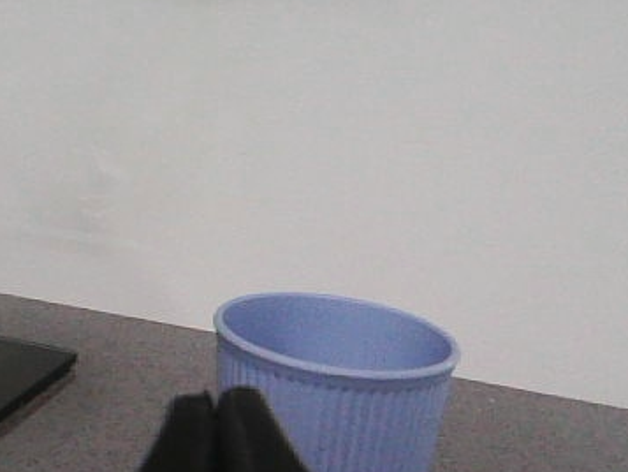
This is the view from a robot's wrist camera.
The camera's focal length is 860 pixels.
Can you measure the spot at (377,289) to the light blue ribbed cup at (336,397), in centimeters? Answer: Around 33.9 cm
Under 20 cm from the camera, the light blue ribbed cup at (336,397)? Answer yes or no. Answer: No
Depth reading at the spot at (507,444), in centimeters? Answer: Around 48.9 cm
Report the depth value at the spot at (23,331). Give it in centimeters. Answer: Around 55.9 cm
